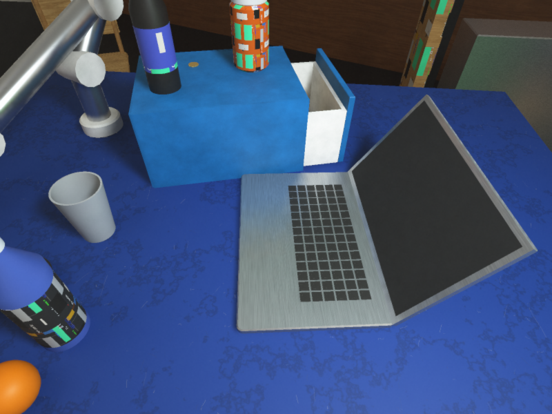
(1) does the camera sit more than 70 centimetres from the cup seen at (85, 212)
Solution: no
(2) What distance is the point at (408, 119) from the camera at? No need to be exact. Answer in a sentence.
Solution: The point at (408, 119) appears at a camera distance of 64 centimetres.
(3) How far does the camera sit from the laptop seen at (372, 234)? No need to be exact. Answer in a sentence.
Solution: In this image, the depth of the laptop seen at (372, 234) is roughly 62 centimetres.
